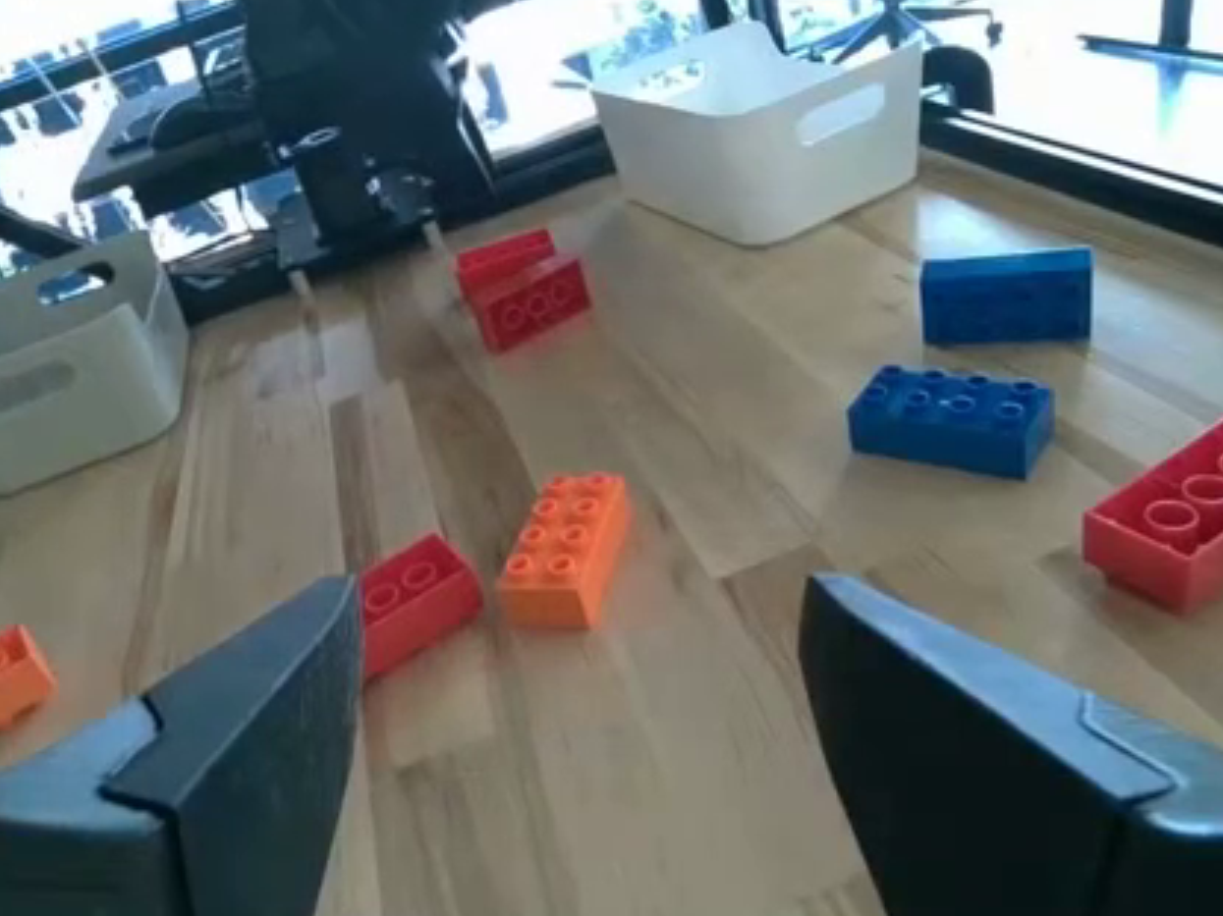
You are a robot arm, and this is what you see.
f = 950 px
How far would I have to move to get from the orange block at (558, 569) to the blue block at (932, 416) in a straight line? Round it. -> 6 inches
